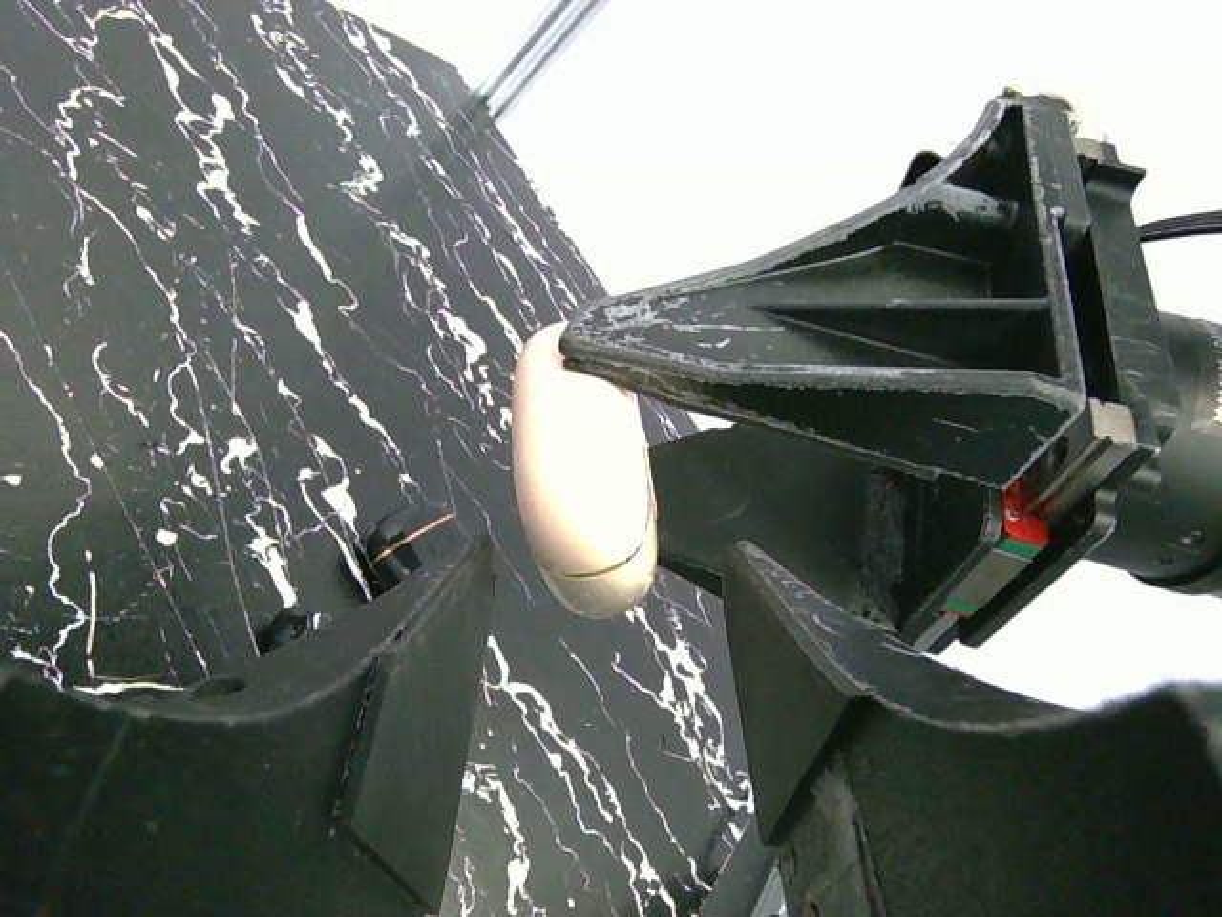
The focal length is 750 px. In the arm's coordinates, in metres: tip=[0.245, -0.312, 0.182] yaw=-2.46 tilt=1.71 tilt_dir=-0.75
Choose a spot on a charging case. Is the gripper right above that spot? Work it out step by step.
Charging case: at (583, 478)
Going straight down, the gripper lands at: (604, 562)
Offset right in the picture ~ -0.024 m
Offset up in the picture ~ -0.010 m (measured in the arm's xy plane; from this camera angle, the point appears above the landing spot)
Picture right, in the arm's axes = (cos(yaw), sin(yaw)) = (cos(-2.46), sin(-2.46)) = (-0.777, -0.630)
Picture up, in the arm's axes = (-sin(yaw), cos(yaw)) = (0.630, -0.777)
Move = offset right * picture right + offset up * picture up = -0.024 * (-0.777, -0.630) + (-0.010) * (0.630, -0.777) = (0.012, 0.023) m
Goal = tip + move = (0.245, -0.312) + (0.012, 0.023) = (0.257, -0.289) m
Distance to move = sqrt(0.012**2 + 0.023**2) = 0.026 m
Lined up (within 0.02 m)? 0.026 >= 0.02, so no
